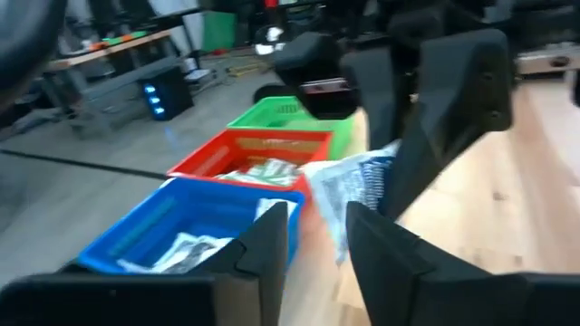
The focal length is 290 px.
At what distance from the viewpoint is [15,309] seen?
36 mm

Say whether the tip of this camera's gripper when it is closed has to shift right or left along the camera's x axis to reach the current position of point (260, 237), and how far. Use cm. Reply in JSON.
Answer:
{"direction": "left", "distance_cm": 1.8}

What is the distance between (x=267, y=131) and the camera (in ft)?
1.198

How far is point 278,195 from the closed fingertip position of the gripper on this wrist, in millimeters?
143

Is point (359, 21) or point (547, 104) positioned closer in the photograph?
point (359, 21)

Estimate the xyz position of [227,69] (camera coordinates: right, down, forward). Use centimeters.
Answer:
(-104.9, -158.5, 480.5)

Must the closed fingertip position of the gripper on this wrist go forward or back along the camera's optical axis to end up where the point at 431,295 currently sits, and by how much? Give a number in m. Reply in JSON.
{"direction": "back", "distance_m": 0.056}

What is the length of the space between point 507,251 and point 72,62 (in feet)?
11.459

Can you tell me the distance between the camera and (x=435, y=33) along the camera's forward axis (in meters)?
0.132

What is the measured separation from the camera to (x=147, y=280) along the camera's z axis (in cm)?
3.5

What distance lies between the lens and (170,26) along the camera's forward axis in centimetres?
389.5

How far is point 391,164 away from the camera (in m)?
0.127

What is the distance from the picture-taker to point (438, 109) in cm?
12.4

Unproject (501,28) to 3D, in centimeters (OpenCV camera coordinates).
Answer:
(8.9, -5.8, 12.3)

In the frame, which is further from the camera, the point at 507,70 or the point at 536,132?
the point at 536,132

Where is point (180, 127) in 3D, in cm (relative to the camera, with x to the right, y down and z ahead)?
(-119.0, -41.4, 313.9)

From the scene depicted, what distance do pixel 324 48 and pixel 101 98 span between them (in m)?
3.733

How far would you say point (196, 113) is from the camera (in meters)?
3.425

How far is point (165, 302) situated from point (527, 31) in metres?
0.156

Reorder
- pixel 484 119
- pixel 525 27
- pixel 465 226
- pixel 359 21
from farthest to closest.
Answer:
1. pixel 465 226
2. pixel 359 21
3. pixel 484 119
4. pixel 525 27

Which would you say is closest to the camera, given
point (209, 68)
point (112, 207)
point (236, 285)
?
point (236, 285)

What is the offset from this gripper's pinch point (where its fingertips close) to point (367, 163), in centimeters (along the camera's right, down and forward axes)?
(2.3, -2.0, 1.7)

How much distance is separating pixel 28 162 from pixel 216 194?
3.897 metres

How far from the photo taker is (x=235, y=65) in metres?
4.939

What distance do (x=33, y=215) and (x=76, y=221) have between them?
46.3 cm

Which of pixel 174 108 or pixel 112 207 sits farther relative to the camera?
pixel 174 108

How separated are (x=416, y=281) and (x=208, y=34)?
18.584 ft
